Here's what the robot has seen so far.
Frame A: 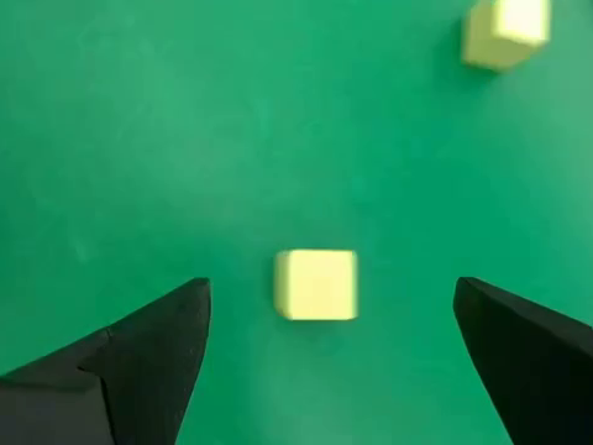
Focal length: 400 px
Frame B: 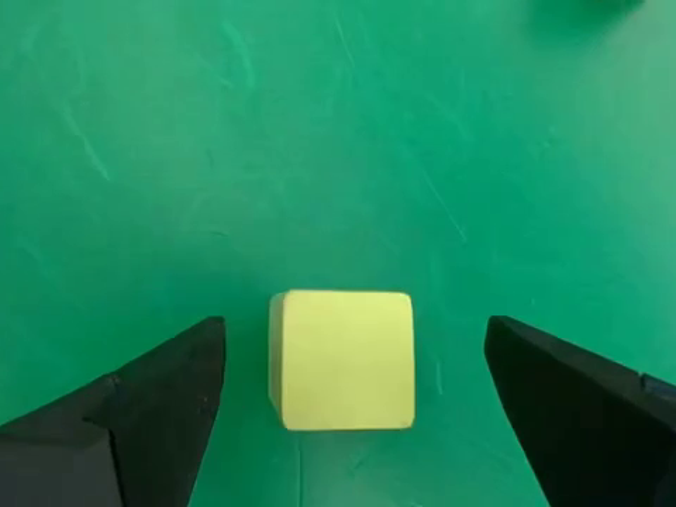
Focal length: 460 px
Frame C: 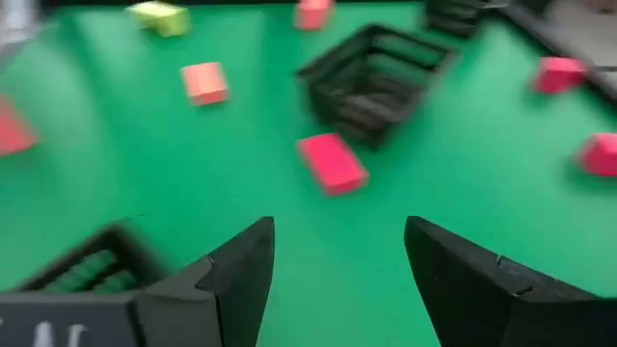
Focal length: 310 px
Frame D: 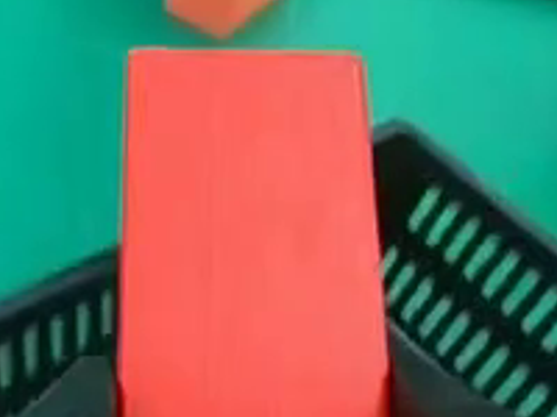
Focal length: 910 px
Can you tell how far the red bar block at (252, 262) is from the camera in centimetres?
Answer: 10.4
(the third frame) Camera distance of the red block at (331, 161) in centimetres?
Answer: 27.3
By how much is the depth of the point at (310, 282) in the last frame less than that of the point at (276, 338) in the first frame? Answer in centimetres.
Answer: 8.5
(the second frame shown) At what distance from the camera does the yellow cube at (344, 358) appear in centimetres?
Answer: 9.7
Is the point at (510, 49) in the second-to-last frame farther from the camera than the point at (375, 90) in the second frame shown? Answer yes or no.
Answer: Yes.
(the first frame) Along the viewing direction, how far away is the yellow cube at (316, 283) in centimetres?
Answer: 16.6
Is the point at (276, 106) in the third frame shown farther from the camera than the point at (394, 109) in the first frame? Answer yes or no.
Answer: Yes.
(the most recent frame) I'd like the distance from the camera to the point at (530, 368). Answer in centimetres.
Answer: 24.7
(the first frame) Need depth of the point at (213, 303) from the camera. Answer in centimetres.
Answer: 18.4
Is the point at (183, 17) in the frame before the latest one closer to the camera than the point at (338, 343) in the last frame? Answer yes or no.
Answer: No.
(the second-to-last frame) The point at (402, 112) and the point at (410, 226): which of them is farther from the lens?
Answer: point at (402, 112)
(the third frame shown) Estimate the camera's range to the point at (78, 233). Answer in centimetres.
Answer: 23.6
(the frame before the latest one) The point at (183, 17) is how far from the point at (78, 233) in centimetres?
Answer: 38.4
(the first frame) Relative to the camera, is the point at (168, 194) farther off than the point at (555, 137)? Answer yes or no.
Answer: No.
